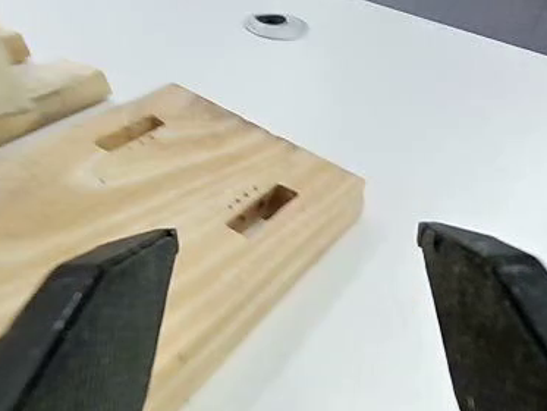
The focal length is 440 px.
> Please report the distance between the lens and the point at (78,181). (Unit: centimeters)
21 centimeters
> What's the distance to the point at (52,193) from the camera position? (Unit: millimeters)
204 millimeters
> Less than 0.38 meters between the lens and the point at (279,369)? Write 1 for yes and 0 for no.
1
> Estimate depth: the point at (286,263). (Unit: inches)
7 inches
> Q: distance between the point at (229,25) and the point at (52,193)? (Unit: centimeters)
25 centimeters
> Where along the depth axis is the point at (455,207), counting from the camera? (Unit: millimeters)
242 millimeters
